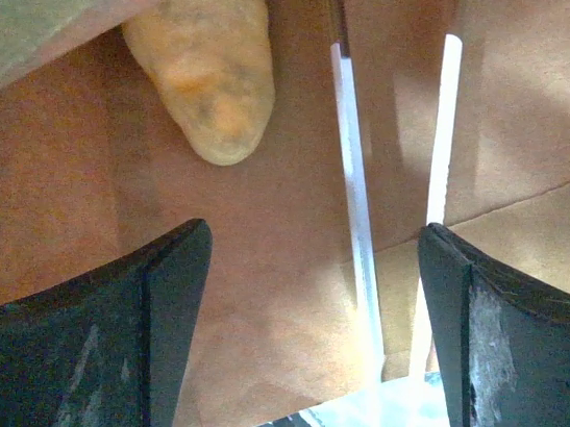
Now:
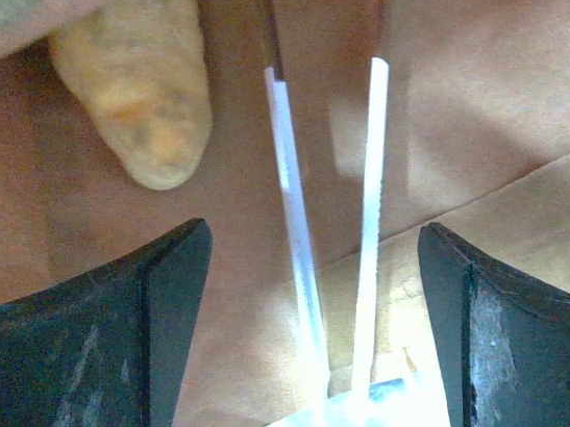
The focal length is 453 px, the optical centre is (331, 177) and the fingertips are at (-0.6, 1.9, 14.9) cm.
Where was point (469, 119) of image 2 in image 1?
[549, 102]
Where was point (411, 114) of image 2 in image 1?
[484, 94]
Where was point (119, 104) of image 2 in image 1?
[184, 79]
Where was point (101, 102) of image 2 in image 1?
[168, 77]
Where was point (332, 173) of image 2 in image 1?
[397, 155]
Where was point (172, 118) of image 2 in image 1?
[235, 93]
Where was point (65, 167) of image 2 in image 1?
[133, 139]
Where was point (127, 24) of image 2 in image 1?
out of view
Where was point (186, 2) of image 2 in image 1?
out of view
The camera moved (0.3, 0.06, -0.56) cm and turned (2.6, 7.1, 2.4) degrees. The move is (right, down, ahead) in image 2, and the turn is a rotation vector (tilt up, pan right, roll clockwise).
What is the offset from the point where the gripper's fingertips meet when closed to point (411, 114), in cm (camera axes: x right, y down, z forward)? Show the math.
In image 1: (484, 94)
Lens distortion: small
Corrected for the turn = (484, 94) rotated by (-2.6, -7.1, -2.4) degrees = (420, 113)
Shift in x = 420 - 411 = 9 px, too small to triangulate
Depth by eye ≈ 19.5 cm
Right of the camera = (x - centre x) * depth / focal length = (411 - 331) * 19.5 / 453 = 3.4 cm
Down from the camera = (y - centre y) * depth / focal length = (114 - 177) * 19.5 / 453 = -2.7 cm
Offset = (right, down, depth) - fingertips = (3.4, -2.7, 19.5) - (-0.6, 1.9, 14.9) = (4.0, -4.6, 4.6) cm
Would closing now pinch that exact spot? no
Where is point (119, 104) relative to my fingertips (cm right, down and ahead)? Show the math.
In image 1: (184, 79)
Lens distortion: small
Corrected for the turn = (184, 79) rotated by (-2.6, -7.1, -2.4) degrees = (117, 104)
Shift in x = 117 - 119 = -2 px, too small to triangulate
Depth by eye ≈ 18.7 cm
Right of the camera = (x - centre x) * depth / focal length = (119 - 331) * 18.7 / 453 = -8.8 cm
Down from the camera = (y - centre y) * depth / focal length = (104 - 177) * 18.7 / 453 = -3.0 cm
Offset = (right, down, depth) - fingertips = (-8.8, -3.0, 18.7) - (-0.6, 1.9, 14.9) = (-8.2, -4.9, 3.8) cm
Would closing now pinch that exact spot? no
